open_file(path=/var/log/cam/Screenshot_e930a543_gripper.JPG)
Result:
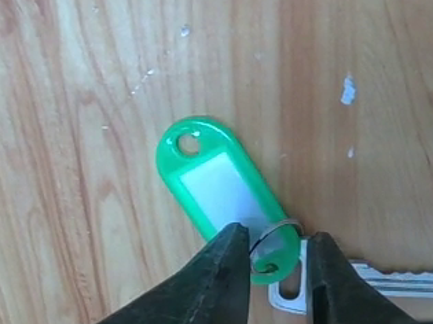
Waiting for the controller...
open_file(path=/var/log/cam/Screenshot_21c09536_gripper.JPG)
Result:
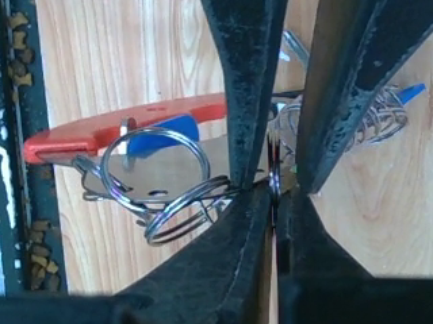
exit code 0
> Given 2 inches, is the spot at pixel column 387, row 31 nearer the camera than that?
no
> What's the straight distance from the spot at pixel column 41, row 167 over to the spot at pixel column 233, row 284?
10.1 inches
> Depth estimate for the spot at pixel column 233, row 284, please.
3.3 inches
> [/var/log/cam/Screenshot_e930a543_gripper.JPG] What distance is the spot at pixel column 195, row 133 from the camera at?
5.7 inches
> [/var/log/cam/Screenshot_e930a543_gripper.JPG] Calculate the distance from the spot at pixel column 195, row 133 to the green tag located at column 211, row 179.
0.5 inches
